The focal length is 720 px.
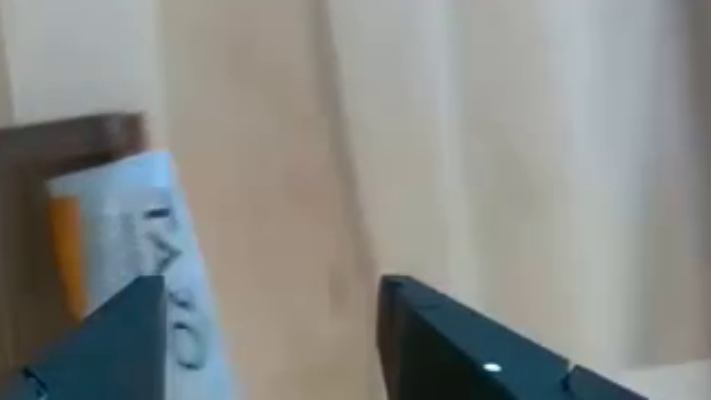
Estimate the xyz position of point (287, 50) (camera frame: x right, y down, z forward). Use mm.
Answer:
(-21, -44, 214)

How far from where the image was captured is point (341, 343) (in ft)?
0.729

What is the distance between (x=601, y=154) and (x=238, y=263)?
0.387 ft

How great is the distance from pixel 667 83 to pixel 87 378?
224 mm

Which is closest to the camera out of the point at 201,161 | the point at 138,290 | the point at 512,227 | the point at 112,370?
the point at 112,370

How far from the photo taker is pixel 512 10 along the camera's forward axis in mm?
233

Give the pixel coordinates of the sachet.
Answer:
(178, 321)

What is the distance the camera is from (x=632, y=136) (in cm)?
24.6

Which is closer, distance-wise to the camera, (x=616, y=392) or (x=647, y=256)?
(x=616, y=392)

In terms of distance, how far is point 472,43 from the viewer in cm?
23.0

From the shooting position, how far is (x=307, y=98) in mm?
216

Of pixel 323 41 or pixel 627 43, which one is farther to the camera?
pixel 627 43

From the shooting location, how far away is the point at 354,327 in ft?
0.732

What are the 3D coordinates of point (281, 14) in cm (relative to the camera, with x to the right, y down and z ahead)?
(-2.2, -5.4, 21.3)

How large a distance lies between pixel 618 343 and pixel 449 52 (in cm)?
10.6

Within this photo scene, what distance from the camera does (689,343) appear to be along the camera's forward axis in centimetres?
25.5

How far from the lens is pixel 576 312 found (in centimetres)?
24.3

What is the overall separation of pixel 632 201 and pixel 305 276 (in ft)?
0.349
